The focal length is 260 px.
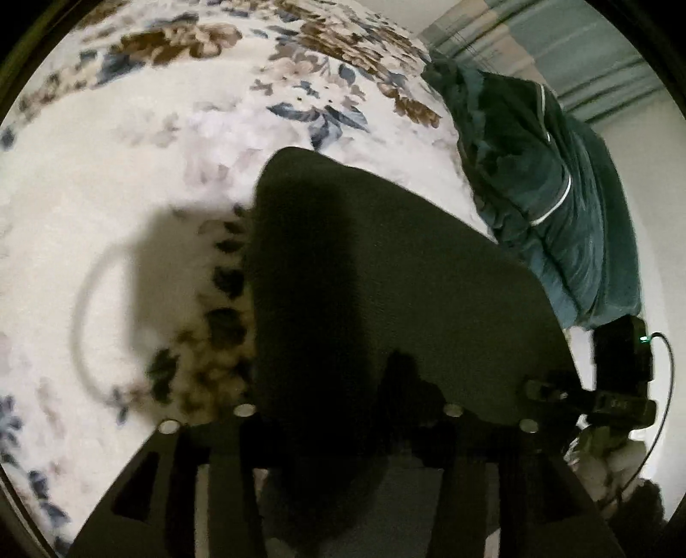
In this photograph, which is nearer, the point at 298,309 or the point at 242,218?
the point at 298,309

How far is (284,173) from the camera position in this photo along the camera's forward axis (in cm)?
13.7

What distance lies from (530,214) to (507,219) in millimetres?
39

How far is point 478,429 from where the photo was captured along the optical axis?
0.074 meters

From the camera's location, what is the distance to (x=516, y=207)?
313 millimetres

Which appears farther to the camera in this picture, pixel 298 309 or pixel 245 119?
pixel 245 119

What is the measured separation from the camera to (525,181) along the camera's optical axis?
0.964ft

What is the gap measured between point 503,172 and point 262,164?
0.320 meters

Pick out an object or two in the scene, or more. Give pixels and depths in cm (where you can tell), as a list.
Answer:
- white floral bed cover [150,150]: 12.2 cm
- dark ribbed knit garment [386,279]
- dark teal garment [549,206]: 29.5 cm

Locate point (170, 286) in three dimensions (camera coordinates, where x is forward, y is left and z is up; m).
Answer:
(0.125, 0.099, 0.003)

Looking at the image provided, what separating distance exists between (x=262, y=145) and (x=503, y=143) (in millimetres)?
351

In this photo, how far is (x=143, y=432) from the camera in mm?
95

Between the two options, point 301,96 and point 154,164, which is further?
point 301,96

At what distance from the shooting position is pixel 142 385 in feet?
0.337

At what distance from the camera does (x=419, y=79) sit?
14.39 inches

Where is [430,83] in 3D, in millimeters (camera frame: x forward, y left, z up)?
(385, -164, 414)

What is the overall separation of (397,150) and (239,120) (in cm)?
17.1

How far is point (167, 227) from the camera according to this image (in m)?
0.127
